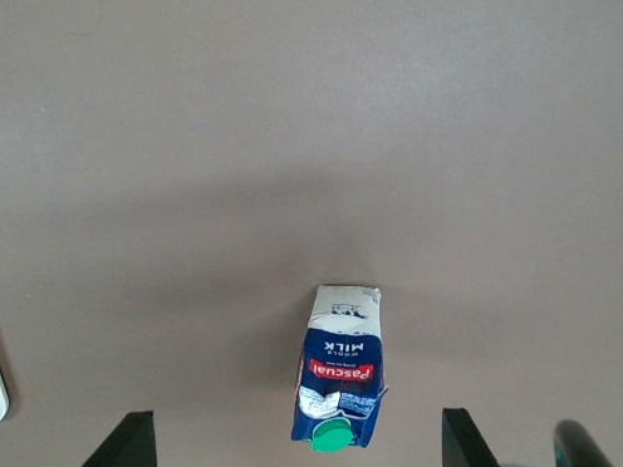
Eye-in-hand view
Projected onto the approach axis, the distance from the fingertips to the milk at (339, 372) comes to 24.7cm.
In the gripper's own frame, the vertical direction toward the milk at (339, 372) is down.
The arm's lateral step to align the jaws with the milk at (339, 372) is 2.1cm to the right.
